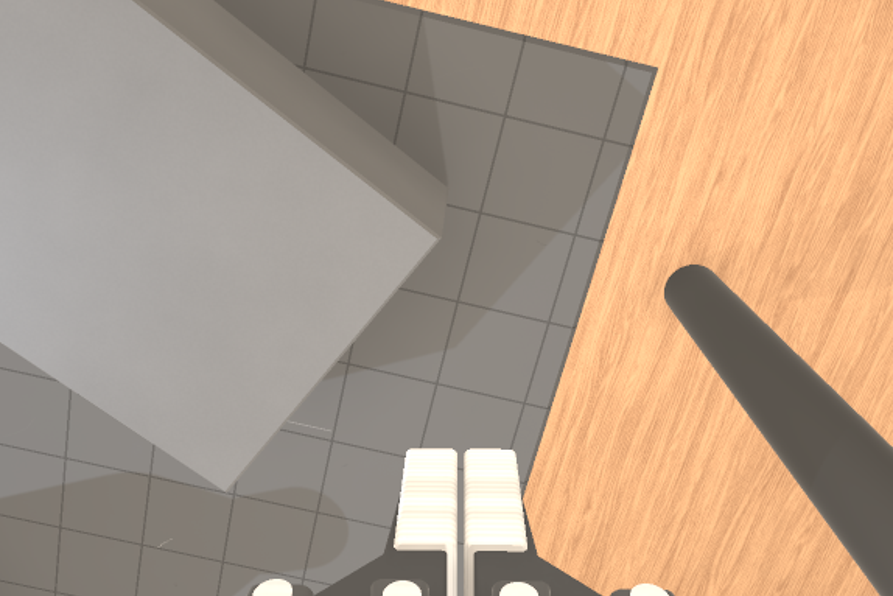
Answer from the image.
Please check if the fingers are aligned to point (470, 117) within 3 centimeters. nope
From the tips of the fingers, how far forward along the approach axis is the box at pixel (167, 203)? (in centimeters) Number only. 6.8
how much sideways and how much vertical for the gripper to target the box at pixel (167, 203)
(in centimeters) 7.3 left, 3.6 up
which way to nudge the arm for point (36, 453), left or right left
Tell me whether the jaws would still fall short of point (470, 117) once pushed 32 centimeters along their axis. nope
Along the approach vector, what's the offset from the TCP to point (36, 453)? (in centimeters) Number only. 12.9
